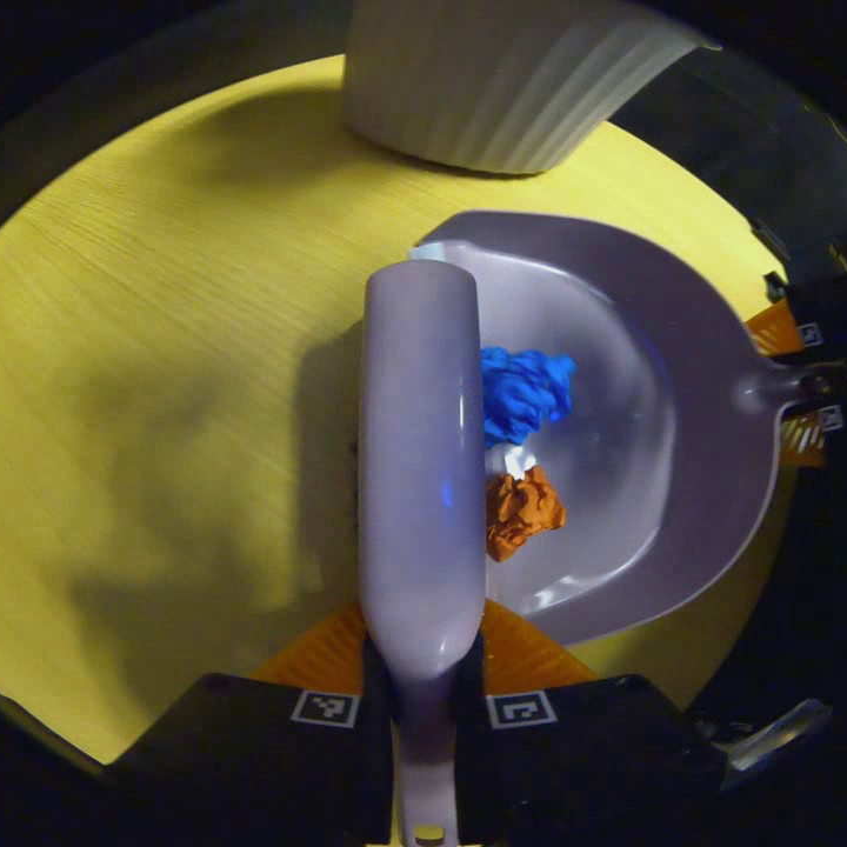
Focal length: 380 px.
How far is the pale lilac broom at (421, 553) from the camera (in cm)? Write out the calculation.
Actual size ≈ 3.7 cm
Opposite edges: (358, 555), (483, 553)
Apparent size = sqrt((483 - 358)^2 + (555 - 553)^2) = 125 px
Distance from the camera = focal length * actual size / apparent size = 380 * 3.7 / 125 = 11.2 cm
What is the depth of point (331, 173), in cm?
17.3
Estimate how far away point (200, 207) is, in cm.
15.5
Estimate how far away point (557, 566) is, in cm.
15.9
